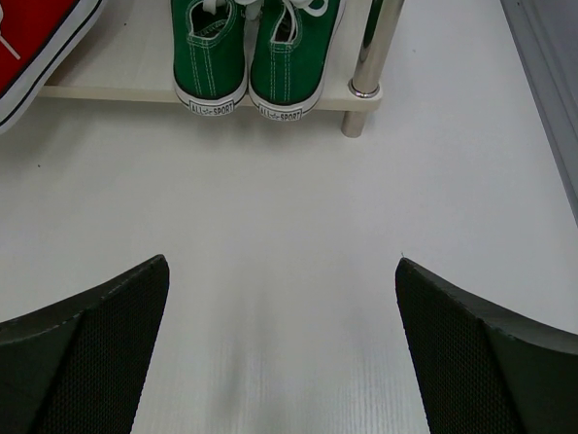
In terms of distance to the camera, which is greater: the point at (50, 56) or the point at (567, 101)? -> The point at (567, 101).
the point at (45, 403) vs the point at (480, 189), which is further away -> The point at (480, 189).
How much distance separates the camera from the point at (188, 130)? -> 41.8 cm.
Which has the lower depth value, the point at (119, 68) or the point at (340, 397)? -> The point at (340, 397).
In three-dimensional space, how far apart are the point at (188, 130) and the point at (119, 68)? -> 8.9 cm.
